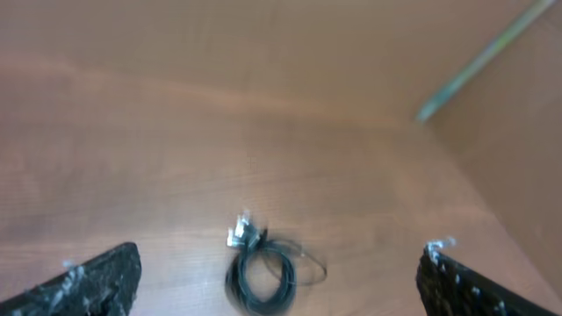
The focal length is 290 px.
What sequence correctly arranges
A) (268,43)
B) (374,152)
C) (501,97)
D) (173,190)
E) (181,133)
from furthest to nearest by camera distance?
(501,97) → (374,152) → (268,43) → (181,133) → (173,190)

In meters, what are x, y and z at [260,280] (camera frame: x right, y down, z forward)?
(-0.033, 0.187, 0.436)

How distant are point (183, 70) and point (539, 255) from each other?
3.477ft

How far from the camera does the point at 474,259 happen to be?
0.683m

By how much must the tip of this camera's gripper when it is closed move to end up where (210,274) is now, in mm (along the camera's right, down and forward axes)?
(-103, 134, 315)

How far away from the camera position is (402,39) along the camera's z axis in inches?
30.54

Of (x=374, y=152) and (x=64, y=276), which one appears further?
(x=374, y=152)

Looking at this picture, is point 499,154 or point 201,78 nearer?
point 201,78

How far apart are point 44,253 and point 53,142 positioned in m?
0.166

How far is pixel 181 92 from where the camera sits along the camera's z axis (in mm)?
582

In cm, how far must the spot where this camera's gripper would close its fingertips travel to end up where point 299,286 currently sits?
40.2

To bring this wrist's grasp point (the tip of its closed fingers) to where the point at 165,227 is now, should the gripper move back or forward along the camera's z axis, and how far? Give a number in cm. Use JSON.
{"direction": "forward", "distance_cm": 32.4}

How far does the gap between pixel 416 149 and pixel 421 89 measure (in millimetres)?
275

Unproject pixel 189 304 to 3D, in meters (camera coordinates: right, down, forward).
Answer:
(-0.124, 0.194, 0.377)

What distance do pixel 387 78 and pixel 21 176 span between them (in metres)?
0.901

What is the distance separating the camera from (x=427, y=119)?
1004 millimetres

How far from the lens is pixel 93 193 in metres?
0.404

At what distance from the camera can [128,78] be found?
0.545m

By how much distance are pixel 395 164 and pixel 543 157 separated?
0.427 metres

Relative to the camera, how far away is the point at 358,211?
0.607 meters

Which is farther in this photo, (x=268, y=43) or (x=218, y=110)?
(x=268, y=43)

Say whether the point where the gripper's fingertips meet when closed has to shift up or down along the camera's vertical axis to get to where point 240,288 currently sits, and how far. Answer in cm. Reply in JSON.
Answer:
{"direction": "down", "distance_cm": 15.7}

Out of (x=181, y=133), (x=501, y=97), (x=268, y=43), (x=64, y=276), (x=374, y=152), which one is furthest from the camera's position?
(x=501, y=97)

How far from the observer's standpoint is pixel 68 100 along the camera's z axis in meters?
0.467

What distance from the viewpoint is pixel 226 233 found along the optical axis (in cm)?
45.4

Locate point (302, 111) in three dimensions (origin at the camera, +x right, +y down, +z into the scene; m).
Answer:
(0.051, -0.117, 0.719)

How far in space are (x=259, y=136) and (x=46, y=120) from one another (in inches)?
14.13
